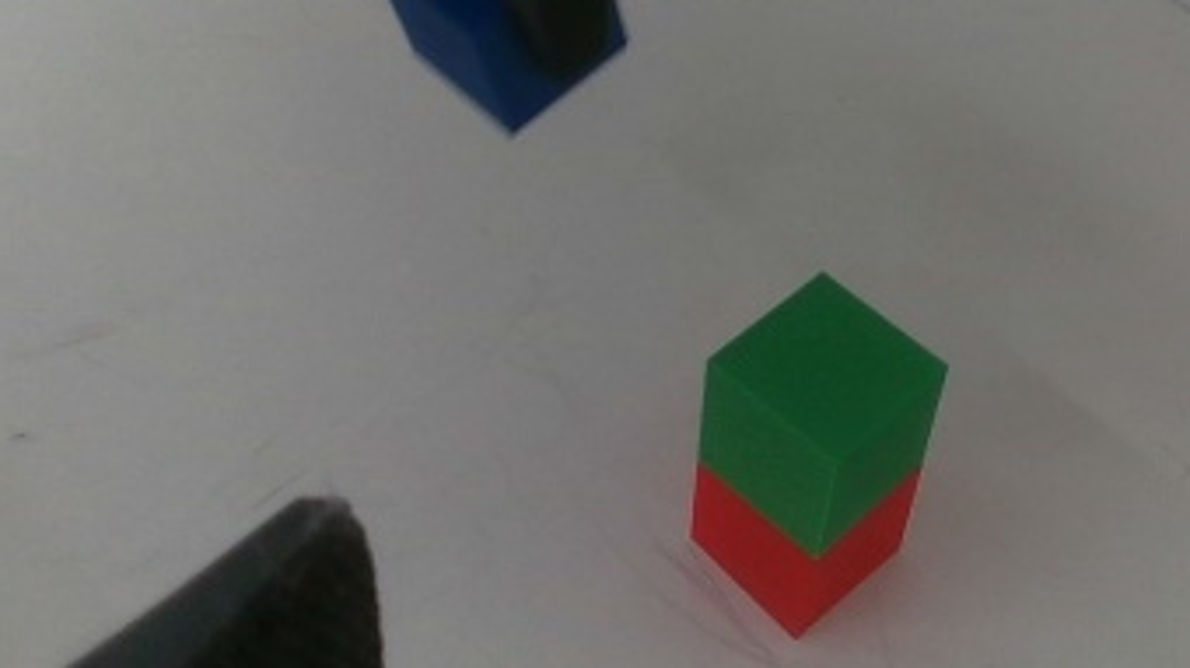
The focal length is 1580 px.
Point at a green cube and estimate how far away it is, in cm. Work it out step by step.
Location: (824, 389)
Edges: (743, 493), (892, 326)
Span in pixels = √((892 − 743)² + (493 − 326)²) = 224 px
Actual span ≈ 6.7 cm
Depth = focal length × actual span / span in pixels = 1580 × 6.7 / 224 = 47.3 cm
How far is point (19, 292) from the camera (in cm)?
56.7
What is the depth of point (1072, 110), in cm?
67.4
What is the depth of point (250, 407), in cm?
54.2
